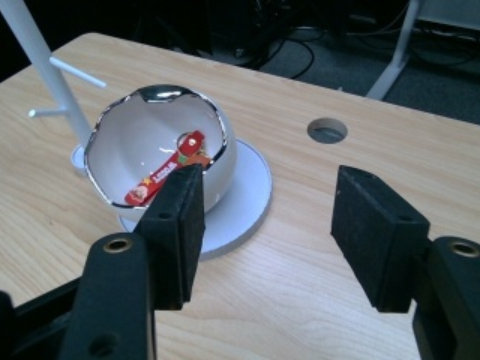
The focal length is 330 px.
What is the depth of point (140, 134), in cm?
34.5
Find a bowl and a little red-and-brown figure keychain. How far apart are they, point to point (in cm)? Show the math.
Bowl: at (149, 123), depth ≈ 34.7 cm
Little red-and-brown figure keychain: at (188, 155), depth ≈ 35.2 cm
Gap in the image plane ≈ 5.3 cm
Depth gap = 35.2 - 34.7 = 0.5 cm
Distance = √(gap in the image plane² + depth gap²) = √(5.3² + 0.5²) = 5.3 cm
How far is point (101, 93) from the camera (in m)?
0.510
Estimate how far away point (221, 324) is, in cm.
27.0
